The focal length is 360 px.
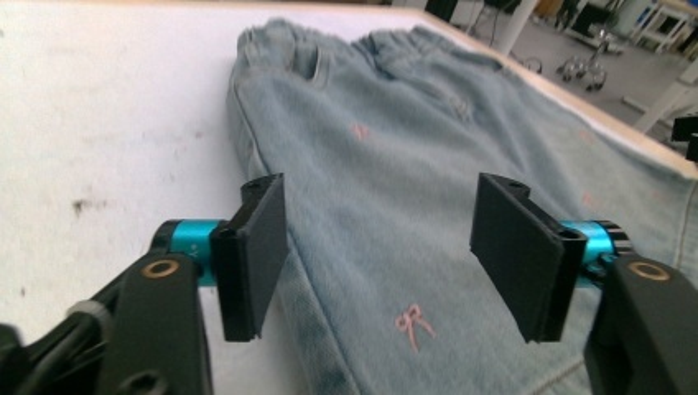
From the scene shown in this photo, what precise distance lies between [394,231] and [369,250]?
0.02m

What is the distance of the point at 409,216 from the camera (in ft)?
0.61

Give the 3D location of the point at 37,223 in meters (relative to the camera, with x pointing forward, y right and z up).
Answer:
(0.149, -0.131, -0.011)

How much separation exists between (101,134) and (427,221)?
0.18m

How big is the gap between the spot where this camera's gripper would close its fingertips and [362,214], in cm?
6.4

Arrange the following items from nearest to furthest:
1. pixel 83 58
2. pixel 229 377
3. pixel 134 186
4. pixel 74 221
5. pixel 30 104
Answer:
pixel 229 377, pixel 74 221, pixel 134 186, pixel 30 104, pixel 83 58

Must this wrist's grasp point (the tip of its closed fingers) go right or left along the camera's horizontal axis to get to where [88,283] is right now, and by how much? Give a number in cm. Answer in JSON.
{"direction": "left", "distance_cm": 11.0}

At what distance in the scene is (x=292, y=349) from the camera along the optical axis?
13.8cm

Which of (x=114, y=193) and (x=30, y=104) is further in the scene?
(x=30, y=104)

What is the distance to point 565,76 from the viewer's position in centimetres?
289.2

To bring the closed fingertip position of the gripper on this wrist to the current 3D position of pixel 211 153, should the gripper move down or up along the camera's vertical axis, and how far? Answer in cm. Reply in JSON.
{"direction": "up", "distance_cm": 2.7}

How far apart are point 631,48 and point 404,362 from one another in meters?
5.65

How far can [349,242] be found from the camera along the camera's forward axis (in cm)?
16.2

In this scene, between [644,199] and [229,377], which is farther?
[644,199]

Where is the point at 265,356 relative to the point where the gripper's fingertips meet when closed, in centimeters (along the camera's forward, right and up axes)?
(2.2, -4.1, -5.8)

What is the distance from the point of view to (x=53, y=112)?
0.20 meters

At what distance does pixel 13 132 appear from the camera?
0.596 ft

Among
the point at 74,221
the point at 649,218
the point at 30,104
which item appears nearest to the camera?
the point at 74,221

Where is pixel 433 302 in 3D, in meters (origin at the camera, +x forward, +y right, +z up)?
(0.162, 0.038, -0.048)

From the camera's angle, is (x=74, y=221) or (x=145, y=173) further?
(x=145, y=173)

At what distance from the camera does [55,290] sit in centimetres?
13.1

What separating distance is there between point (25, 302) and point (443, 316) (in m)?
0.16

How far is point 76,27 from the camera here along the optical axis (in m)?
0.27

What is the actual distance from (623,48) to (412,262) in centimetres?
491.8

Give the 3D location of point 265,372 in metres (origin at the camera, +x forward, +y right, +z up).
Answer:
(0.130, -0.030, -0.064)

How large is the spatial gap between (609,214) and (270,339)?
25.2 centimetres

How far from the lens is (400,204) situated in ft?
0.62
